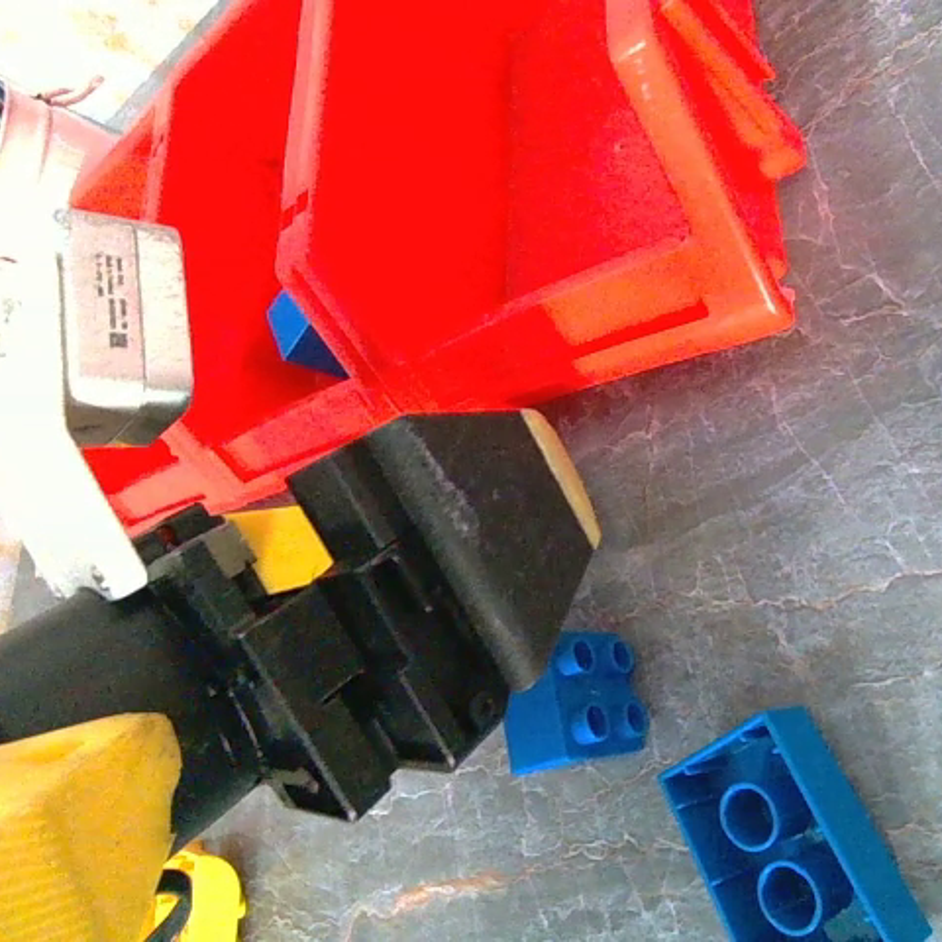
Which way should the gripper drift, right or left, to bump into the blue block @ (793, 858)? Right.
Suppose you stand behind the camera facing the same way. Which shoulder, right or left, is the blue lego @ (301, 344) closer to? Left.
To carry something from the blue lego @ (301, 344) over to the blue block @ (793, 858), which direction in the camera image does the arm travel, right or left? Right.
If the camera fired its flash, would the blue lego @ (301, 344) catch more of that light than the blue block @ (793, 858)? No.
